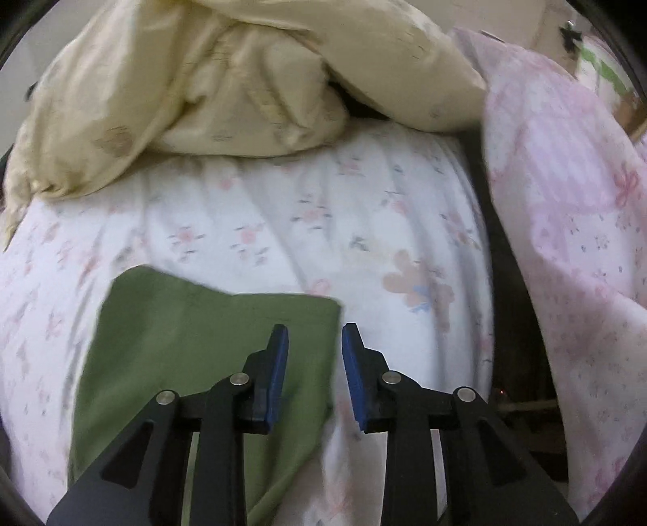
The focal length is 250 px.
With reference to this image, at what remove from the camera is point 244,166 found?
0.282 m

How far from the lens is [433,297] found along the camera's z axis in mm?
195

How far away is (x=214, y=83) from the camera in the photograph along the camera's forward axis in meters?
0.195

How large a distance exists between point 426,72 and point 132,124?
0.360m

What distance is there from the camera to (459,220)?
0.794 ft

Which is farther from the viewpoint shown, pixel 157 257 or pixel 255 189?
pixel 255 189

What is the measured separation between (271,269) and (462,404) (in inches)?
7.23

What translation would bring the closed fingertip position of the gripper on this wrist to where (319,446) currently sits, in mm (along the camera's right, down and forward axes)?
(3, 92, 18)

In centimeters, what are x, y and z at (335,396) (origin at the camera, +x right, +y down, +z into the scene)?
(1.5, 9.3, 16.5)

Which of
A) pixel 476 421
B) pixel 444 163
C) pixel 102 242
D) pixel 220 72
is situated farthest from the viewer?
pixel 444 163

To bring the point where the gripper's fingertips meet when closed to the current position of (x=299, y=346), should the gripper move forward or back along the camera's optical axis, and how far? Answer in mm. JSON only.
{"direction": "forward", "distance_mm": 51}

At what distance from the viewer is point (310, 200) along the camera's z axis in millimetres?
258

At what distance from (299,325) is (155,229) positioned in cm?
20.0

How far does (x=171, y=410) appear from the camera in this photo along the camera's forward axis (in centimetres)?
6.0

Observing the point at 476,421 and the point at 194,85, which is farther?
the point at 194,85

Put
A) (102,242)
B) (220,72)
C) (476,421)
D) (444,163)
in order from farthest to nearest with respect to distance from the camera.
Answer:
(444,163) > (102,242) > (220,72) > (476,421)

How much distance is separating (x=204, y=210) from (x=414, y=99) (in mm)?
296

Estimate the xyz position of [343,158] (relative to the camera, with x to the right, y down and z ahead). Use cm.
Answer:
(3.8, -13.9, 29.0)

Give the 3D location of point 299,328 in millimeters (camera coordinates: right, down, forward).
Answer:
(-11, 45, 187)

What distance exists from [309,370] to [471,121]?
0.371 meters

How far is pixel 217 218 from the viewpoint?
24.6 centimetres

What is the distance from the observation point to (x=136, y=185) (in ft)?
0.908

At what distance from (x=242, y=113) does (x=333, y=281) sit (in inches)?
8.15

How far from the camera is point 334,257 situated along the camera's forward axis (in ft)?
0.736

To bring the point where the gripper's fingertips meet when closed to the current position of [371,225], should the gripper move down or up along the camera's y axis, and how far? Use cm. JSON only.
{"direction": "up", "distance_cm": 7.9}

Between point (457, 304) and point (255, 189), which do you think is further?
point (255, 189)

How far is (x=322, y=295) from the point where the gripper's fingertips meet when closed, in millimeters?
80
